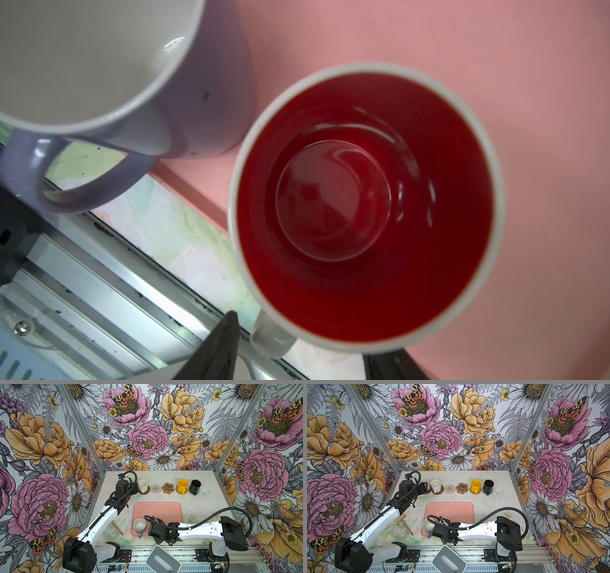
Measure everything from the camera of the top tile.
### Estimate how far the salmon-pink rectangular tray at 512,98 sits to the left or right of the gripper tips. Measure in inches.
Right: 6in

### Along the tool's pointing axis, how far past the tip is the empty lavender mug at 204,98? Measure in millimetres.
Approximately 24mm

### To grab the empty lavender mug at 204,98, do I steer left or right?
Left

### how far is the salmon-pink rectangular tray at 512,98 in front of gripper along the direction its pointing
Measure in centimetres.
Approximately 9cm

